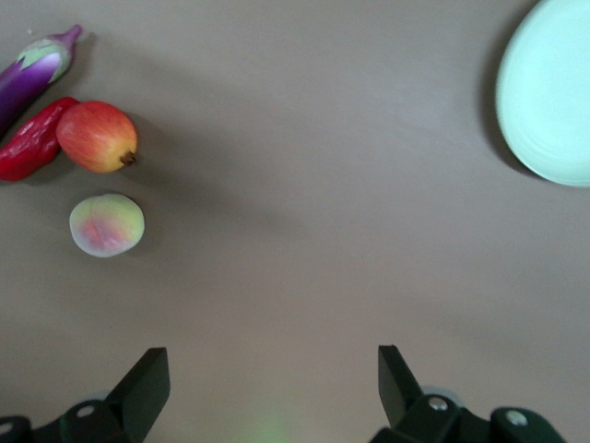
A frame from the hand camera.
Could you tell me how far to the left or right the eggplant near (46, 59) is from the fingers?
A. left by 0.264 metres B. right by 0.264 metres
A.
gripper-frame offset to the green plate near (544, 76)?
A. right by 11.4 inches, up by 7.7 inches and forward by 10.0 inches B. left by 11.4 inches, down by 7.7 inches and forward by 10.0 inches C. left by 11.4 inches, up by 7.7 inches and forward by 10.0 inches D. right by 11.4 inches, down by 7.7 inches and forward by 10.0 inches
A.
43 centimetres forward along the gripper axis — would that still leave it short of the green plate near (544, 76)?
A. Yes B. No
B.
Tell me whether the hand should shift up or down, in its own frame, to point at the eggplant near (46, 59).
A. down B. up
B.
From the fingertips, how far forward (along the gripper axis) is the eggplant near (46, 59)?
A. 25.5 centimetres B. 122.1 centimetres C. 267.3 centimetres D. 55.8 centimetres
A.
